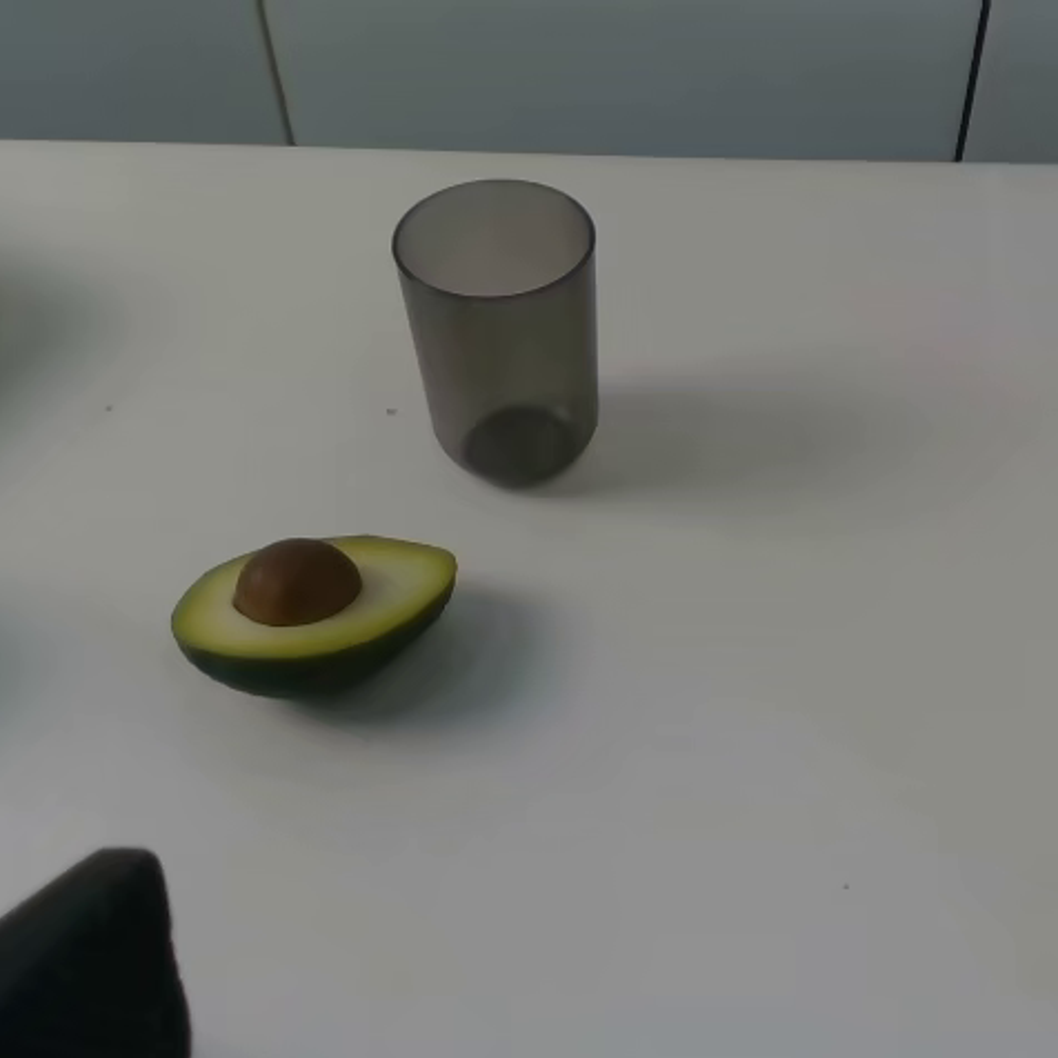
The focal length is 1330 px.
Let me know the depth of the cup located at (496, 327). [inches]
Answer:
roughly 17.4 inches
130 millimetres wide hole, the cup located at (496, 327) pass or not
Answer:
yes
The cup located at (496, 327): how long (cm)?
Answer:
roughly 11.0 centimetres
